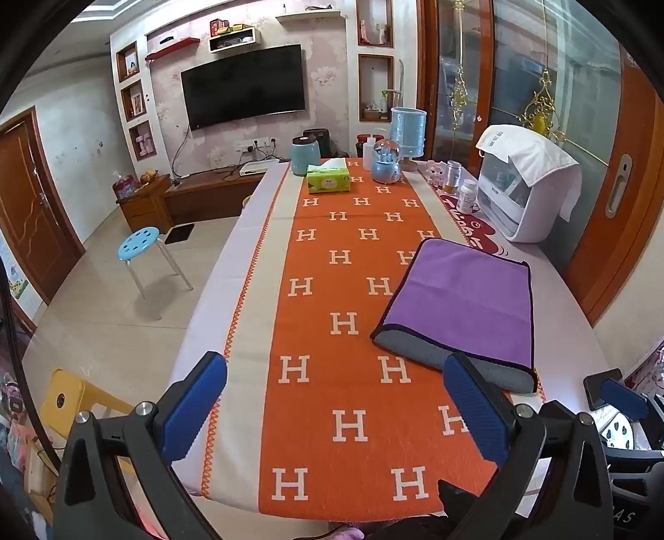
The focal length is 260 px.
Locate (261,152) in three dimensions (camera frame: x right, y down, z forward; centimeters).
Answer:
(-66.3, -111.0, 219.0)

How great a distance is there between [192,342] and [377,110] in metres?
2.243

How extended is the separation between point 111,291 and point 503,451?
7.988ft

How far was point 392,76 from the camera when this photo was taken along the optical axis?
169.6cm

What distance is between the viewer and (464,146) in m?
1.189

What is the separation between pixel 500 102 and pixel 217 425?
122.9 cm

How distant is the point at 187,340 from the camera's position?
0.404 metres

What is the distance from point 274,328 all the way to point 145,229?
143.8 centimetres

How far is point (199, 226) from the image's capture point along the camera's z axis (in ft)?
7.040

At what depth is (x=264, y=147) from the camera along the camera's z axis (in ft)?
7.090

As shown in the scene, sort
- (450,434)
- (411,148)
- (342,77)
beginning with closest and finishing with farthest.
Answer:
(450,434)
(411,148)
(342,77)

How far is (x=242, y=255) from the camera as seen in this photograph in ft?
1.902

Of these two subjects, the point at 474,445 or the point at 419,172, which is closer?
the point at 474,445

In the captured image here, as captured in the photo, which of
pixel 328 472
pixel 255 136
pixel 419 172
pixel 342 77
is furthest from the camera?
pixel 255 136

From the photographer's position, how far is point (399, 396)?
325mm

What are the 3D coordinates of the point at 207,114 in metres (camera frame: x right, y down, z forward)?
(-1.127, -1.432, 1.848)

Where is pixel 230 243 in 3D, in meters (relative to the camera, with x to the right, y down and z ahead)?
(-0.258, -0.069, 0.620)

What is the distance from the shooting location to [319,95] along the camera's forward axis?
1873 mm

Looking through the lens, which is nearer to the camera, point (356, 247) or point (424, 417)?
point (424, 417)

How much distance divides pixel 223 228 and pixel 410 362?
2074 mm

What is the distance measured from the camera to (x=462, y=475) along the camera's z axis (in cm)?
22.3

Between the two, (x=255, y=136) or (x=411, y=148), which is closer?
(x=411, y=148)

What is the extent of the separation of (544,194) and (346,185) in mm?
585
